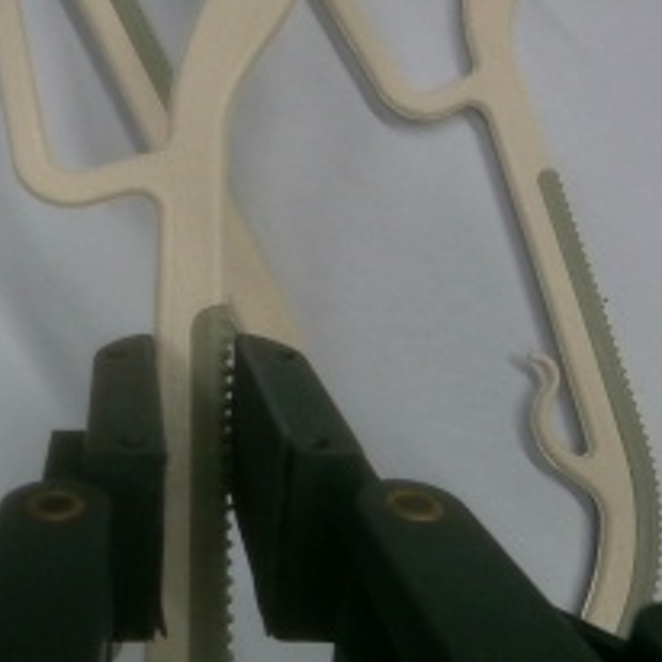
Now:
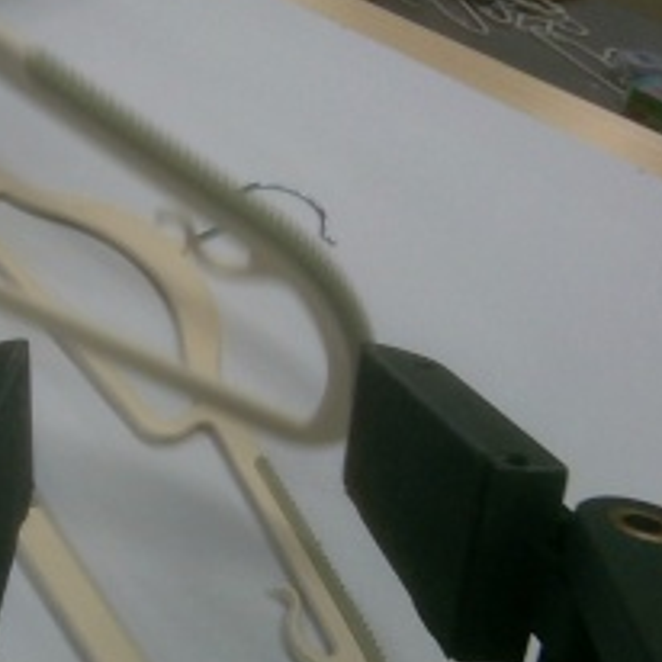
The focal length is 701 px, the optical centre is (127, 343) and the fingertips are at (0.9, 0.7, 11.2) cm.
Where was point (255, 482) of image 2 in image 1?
[533, 206]
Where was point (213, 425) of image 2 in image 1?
[486, 110]
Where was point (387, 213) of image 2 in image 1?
out of view
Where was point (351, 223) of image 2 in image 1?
out of view
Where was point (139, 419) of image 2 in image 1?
[383, 85]
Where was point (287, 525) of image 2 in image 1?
[565, 273]
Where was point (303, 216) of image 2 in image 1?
out of view
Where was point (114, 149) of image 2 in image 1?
out of view
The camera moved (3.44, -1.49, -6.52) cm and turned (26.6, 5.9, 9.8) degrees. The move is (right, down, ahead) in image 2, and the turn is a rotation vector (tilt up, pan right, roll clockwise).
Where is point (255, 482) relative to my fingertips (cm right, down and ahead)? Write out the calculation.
Same point in image 1: (533, 206)
Lens distortion: small
Corrected for the turn = (533, 206) rotated by (-26.6, -5.9, -9.8) degrees = (441, 476)
Parallax in x = 441 - 255 = 186 px
Pixels from centre = 441 - 127 = 314 px
Depth = (focal length · move right - pixels from centre · move ahead) / parallax = (701 · 3.44 - 314 · (-6.52)) / 186 = (2411.44 - (-2047.28)) / 186 = 4458.72 / 186 = 24.0 cm
Right of the camera = (x - centre x) · depth / focal length = (255 - 127) · 24.0 / 701 = 4.4 cm
Down from the camera = (y - centre y) · depth / focal length = (482 - 343) · 24.0 / 701 = 4.8 cm
Offset = (right, down, depth) - fingertips = (4.4, 4.8, 24.0) - (0.9, 0.7, 11.2) = (3.5, 4.1, 12.8) cm
Would the fingertips close on that exact spot? no
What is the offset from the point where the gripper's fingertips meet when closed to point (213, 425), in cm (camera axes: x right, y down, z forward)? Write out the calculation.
Same point in image 1: (486, 110)
Lens distortion: small
Corrected for the turn = (486, 110) rotated by (-26.6, -5.9, -9.8) degrees = (368, 399)
Parallax in x = 368 - 213 = 155 px
Pixels from centre = 368 - 127 = 241 px
Depth = (focal length · move right - pixels from centre · move ahead) / parallax = (701 · 3.44 - 241 · (-6.52)) / 155 = (2411.44 - (-1571.32)) / 155 = 3982.76 / 155 = 25.7 cm
Right of the camera = (x - centre x) · depth / focal length = (213 - 127) · 25.7 / 701 = 3.2 cm
Down from the camera = (y - centre y) · depth / focal length = (425 - 343) · 25.7 / 701 = 3.0 cm
Offset = (right, down, depth) - fingertips = (3.2, 3.0, 25.7) - (0.9, 0.7, 11.2) = (2.3, 2.3, 14.5) cm
Would the fingertips close on that exact spot? no
